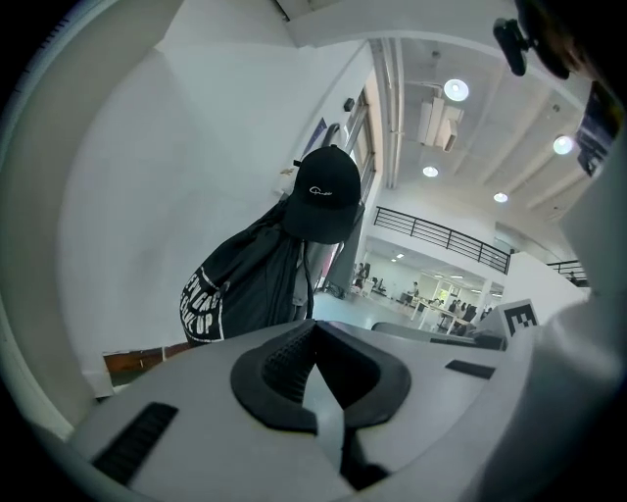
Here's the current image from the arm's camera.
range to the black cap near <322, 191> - 0.300 metres.
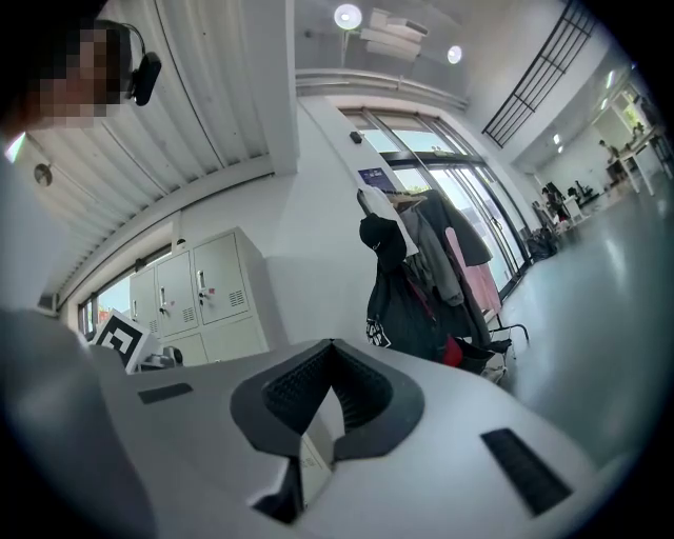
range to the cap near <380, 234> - 0.560 metres.
